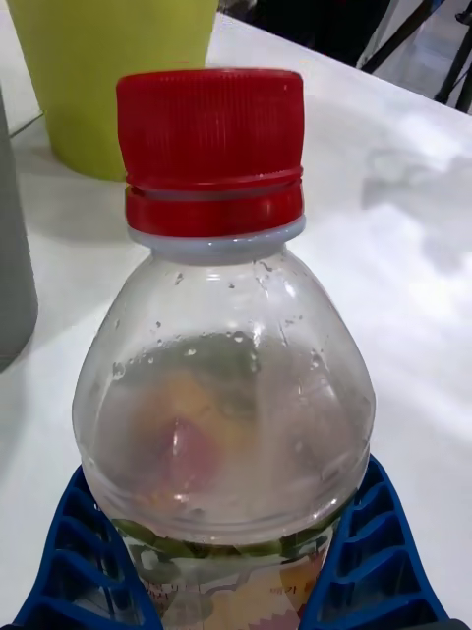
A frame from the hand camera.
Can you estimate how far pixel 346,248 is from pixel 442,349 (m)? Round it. 0.15 meters
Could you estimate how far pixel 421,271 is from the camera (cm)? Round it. 45 centimeters
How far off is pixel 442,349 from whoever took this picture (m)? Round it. 0.39 meters
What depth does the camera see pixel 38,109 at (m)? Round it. 0.46 meters
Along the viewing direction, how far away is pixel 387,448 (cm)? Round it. 32 centimeters
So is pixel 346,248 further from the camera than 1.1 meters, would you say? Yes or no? no
